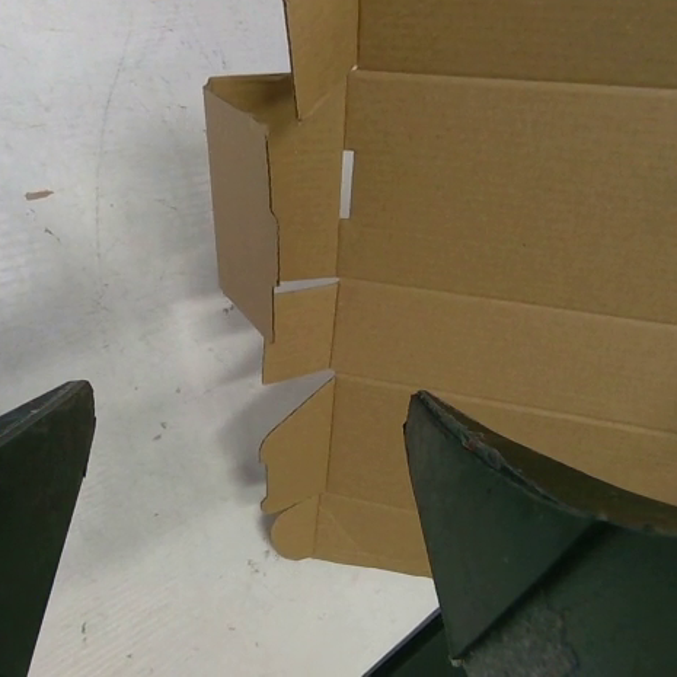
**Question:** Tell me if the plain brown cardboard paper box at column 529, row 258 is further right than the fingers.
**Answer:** yes

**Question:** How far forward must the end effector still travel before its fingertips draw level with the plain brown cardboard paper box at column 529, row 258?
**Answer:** 8 centimeters

